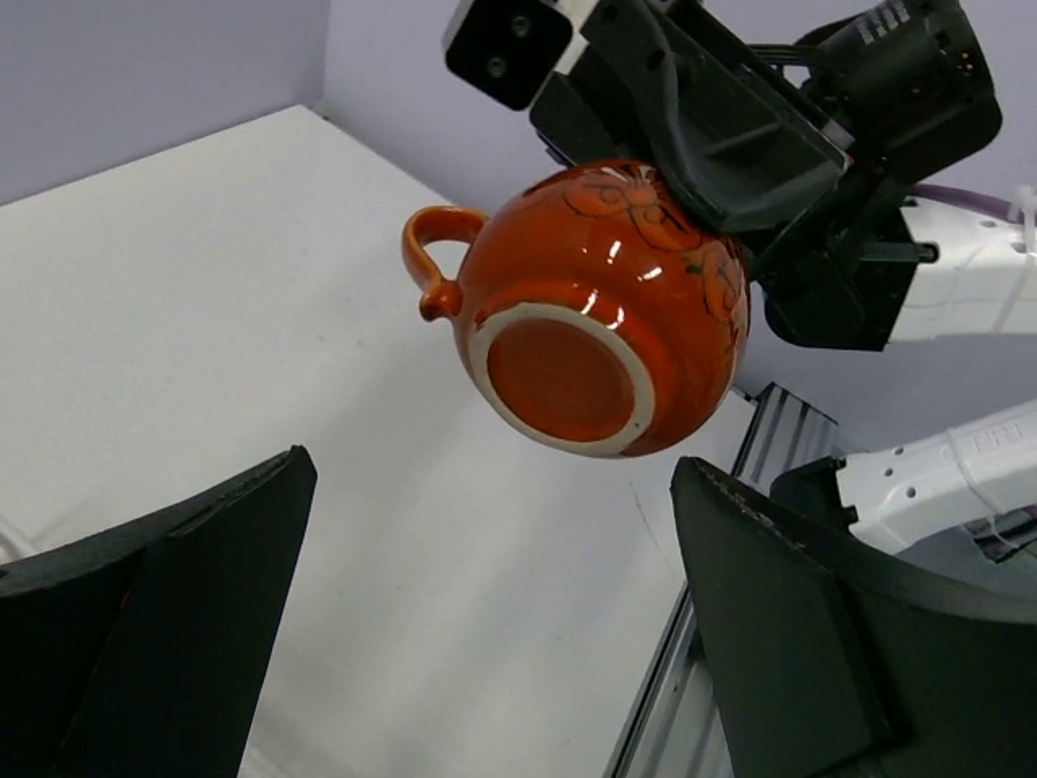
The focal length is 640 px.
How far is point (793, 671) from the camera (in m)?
0.085
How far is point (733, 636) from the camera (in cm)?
10.8
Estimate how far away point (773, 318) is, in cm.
32.7
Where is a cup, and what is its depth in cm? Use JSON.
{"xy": [593, 308], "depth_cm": 14.5}
